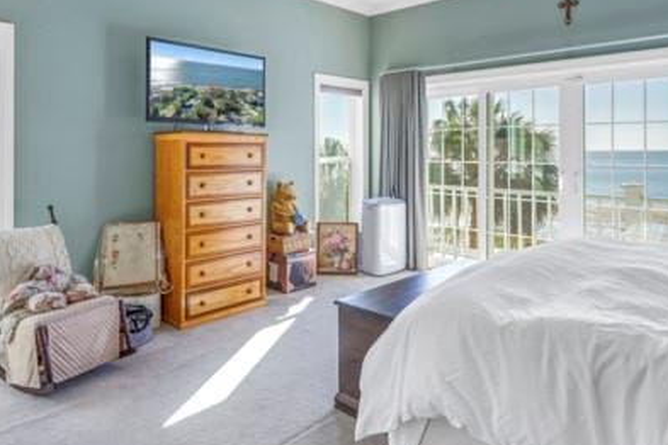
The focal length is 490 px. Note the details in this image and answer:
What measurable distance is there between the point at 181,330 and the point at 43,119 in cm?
169

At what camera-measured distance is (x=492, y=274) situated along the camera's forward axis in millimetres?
1915

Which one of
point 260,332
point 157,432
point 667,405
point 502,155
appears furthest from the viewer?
point 502,155

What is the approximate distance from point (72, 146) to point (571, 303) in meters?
3.26

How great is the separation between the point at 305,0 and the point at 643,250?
3.81 metres

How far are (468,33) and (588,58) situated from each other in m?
1.19

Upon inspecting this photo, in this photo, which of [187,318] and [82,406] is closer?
[82,406]

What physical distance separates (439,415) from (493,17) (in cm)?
389

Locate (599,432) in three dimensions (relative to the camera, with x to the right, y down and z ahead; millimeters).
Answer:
(686, 536, 1269)

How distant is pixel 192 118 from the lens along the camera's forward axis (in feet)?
12.9

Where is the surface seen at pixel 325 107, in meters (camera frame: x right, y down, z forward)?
(-0.08, -1.27, 5.25)

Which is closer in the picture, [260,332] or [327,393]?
[327,393]

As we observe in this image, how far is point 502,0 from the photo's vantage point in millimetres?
4245

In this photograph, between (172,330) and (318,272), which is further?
(318,272)

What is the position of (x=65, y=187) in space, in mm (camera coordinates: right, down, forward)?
(-1821, -253, 3431)

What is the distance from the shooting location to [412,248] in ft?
17.1

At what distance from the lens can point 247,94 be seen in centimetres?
420

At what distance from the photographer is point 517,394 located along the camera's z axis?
1.41 m

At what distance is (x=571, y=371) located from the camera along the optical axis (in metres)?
1.33

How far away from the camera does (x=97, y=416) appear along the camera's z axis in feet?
8.18

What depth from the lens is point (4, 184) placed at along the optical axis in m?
3.14

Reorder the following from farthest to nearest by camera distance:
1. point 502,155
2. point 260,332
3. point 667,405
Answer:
point 502,155 > point 260,332 > point 667,405

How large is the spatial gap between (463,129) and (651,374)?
12.9 feet
